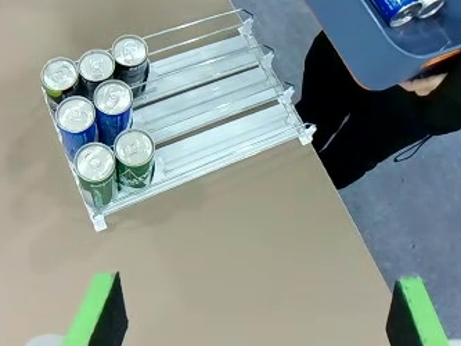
* **the green can at 93,161 aperture needed (cm):** 4.7
* **the blue can at 112,98 / the blue bin at 382,57 distance (cm):** 34.3
* **the blue bin at 382,57 or the blue can at 112,98 in front:** blue bin
